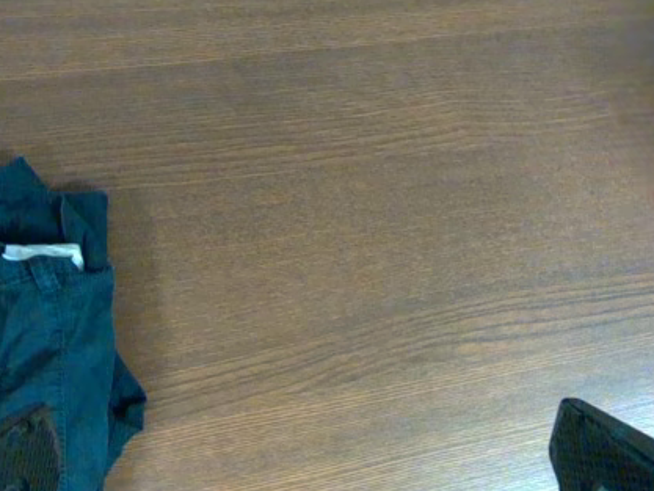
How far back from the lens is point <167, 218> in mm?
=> Approximately 385 mm
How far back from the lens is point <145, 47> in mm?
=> Approximately 411 mm
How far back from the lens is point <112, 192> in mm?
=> Approximately 382 mm
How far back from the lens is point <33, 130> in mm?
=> Approximately 382 mm
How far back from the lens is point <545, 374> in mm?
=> Approximately 409 mm
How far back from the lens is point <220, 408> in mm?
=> Approximately 362 mm
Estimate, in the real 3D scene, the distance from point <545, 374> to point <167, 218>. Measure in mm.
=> Approximately 321 mm
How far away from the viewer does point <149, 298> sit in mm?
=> Approximately 370 mm
